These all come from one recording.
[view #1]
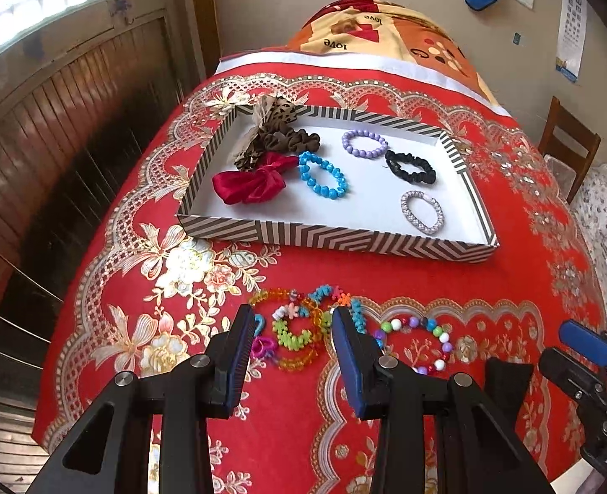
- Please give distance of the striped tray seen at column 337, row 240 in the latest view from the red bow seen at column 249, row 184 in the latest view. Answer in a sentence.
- It comes to 4.2 inches.
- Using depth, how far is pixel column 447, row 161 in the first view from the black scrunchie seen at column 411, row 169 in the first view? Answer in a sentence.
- It's about 2.7 inches.
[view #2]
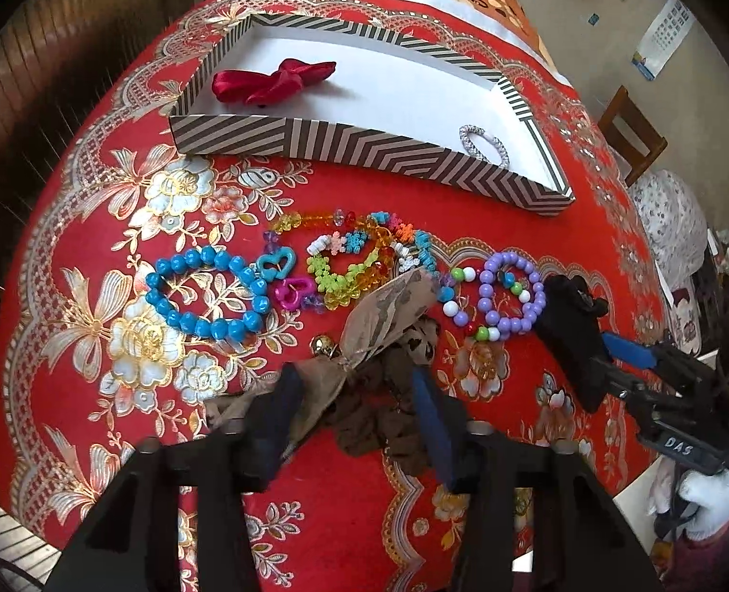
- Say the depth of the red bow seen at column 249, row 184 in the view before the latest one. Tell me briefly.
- Close to 10.1 inches.
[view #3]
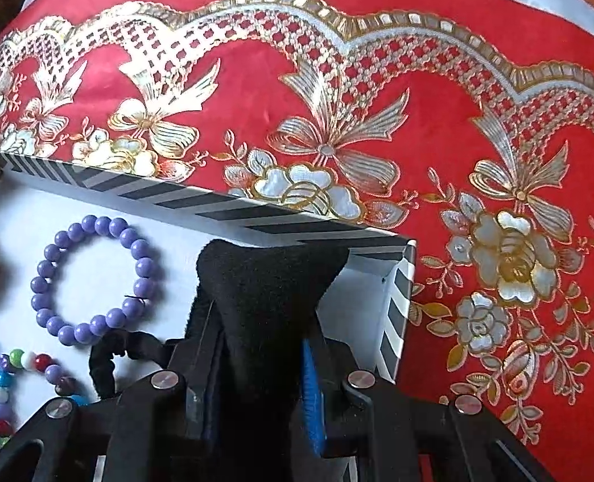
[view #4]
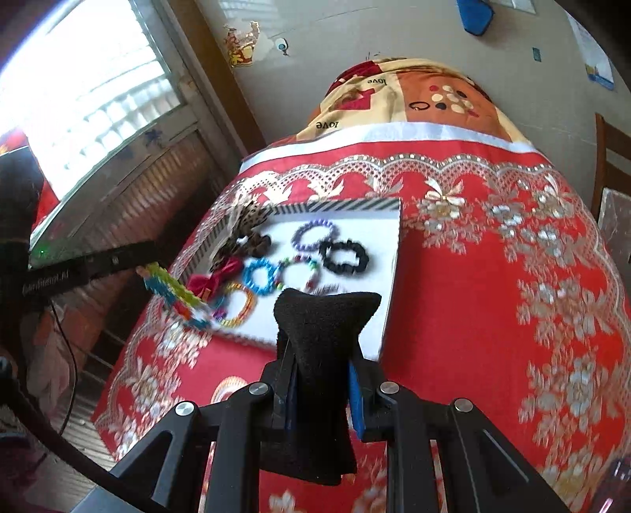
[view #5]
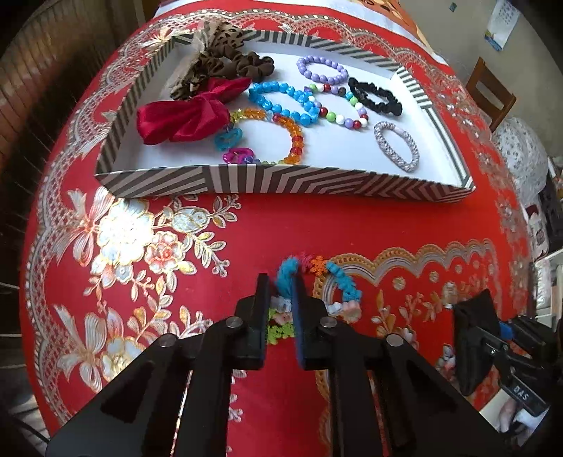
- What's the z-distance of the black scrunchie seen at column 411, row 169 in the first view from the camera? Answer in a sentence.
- It's 12.7 inches away.
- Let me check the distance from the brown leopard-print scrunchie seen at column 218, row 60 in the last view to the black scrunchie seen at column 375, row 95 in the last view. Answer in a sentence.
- It comes to 7.6 inches.
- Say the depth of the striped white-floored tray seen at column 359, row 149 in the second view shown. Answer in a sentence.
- That's 6.8 inches.
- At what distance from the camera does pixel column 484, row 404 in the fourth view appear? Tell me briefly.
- About 6.3 inches.
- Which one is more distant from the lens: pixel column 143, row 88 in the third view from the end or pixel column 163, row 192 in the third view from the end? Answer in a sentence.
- Pixel column 143, row 88 in the third view from the end is deeper.
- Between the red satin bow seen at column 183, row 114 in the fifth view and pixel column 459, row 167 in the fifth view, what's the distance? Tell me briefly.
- Around 10.7 inches.
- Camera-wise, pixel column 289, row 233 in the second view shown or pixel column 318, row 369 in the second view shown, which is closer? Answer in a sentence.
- Pixel column 318, row 369 in the second view shown is nearer the lens.
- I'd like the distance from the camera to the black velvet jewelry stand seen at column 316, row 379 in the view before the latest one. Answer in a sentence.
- The camera is 3.7 inches from the black velvet jewelry stand seen at column 316, row 379 in the view before the latest one.
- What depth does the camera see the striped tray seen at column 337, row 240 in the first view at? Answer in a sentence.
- I'd say 9.0 inches.
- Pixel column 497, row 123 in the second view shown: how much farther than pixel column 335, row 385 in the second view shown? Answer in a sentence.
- Pixel column 497, row 123 in the second view shown is 6.3 inches farther back.
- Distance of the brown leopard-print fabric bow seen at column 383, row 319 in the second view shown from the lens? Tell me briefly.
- 5.3 inches.
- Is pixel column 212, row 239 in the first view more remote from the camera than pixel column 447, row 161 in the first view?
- No
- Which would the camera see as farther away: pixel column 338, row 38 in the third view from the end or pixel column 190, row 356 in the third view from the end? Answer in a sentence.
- Pixel column 338, row 38 in the third view from the end is farther.
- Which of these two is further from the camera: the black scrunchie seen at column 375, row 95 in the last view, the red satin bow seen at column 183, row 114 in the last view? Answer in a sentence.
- The black scrunchie is more distant.
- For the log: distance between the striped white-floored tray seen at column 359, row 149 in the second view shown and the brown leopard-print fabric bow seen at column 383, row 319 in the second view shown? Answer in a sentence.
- I'd say 4.4 inches.
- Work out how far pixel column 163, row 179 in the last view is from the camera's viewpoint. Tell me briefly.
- Roughly 4.5 inches from the viewpoint.
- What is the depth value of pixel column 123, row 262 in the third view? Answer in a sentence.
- It's about 5.8 inches away.
